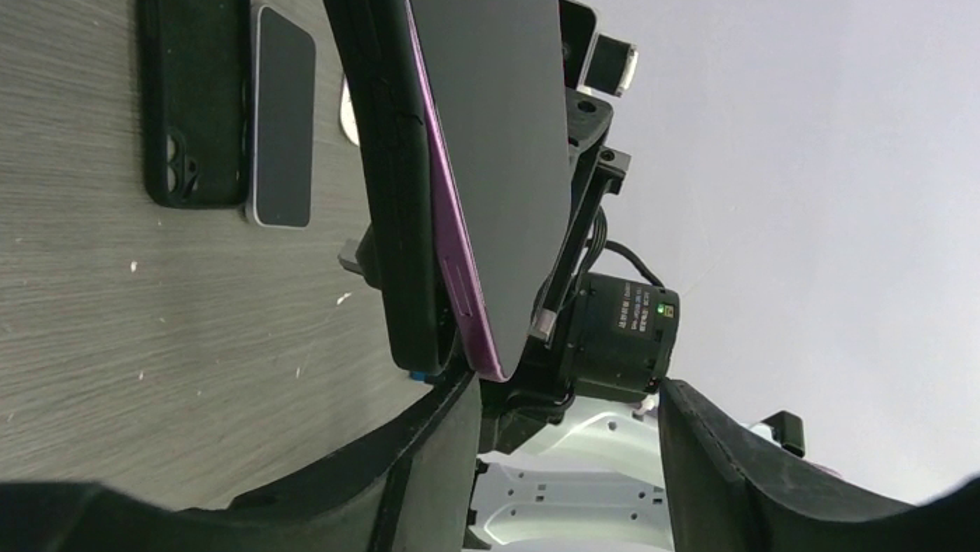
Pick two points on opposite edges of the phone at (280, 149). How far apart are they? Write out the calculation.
Physical size ≈ 14.5 cm
Opposite edges: (278, 226), (285, 18)
Size in pixels = √((285 - 278)² + (226 - 18)²) = 208 px
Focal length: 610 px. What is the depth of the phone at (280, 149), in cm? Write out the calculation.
Depth = focal length × physical size / size in pixels = 610 × 14.5 / 208 = 42.5 cm
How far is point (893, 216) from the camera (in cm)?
79.7
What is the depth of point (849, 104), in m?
0.787
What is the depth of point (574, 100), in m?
0.237
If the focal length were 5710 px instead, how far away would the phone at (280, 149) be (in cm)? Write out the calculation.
Depth = focal length × physical size / size in pixels = 5710 × 14.5 / 208 = 398.1 cm
